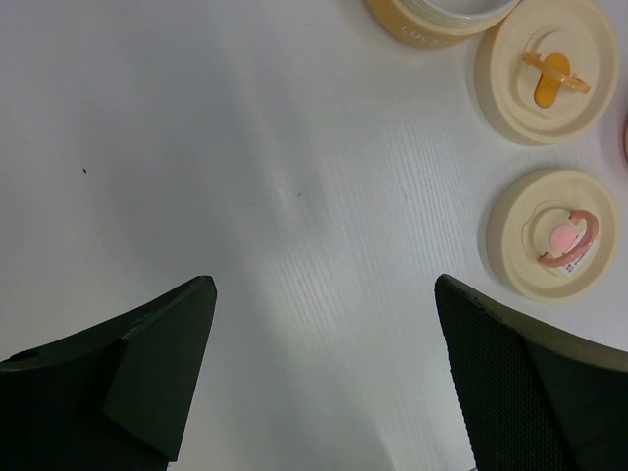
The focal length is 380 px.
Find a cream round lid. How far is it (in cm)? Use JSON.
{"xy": [552, 231], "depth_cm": 31.7}
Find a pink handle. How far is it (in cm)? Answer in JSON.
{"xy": [579, 250], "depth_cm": 29.2}
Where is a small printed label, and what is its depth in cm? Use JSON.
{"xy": [570, 269], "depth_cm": 32.5}
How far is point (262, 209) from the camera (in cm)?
28.9
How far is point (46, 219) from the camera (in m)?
0.26
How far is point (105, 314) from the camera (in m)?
0.28
